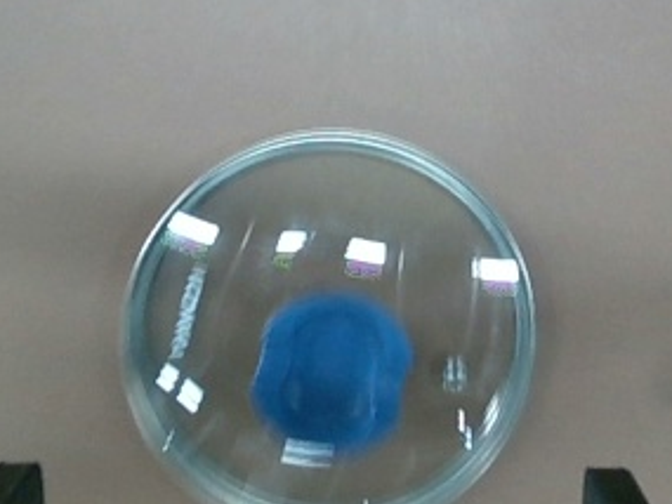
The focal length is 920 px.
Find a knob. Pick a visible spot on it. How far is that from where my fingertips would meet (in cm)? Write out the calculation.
Where the fingertips would meet: at (317, 484), depth ≈ 16.4 cm
Knob: at (338, 375), depth ≈ 33.2 cm
Forward = object depth - fingertip depth = 33.2 - 16.4 = 16.8 cm
Right of the fingertips ≈ -0.3 cm
Down from the fingertips ≈ 2.3 cm
Straight-line distance = sqrt(forward^2 + right^2 + down^2) = sqrt(16.8^2 + (-0.3)^2 + 2.3^2) = 17.0 cm
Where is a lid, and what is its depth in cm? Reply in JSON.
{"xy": [203, 366], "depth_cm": 38.4}
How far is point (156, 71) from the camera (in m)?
0.373
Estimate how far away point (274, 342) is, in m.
0.333
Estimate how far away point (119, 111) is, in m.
0.374
